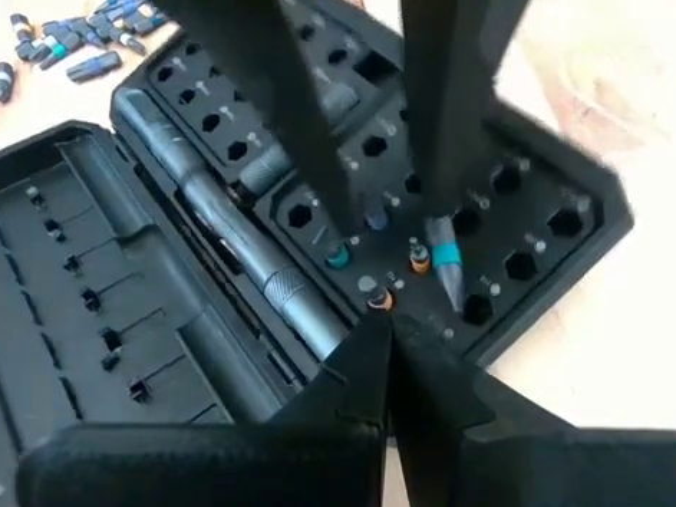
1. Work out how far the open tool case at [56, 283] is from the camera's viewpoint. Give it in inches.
6.1 inches
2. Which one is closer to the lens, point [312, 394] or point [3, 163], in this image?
point [312, 394]
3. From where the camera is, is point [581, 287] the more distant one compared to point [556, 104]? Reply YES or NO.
NO
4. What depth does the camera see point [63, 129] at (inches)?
7.3 inches
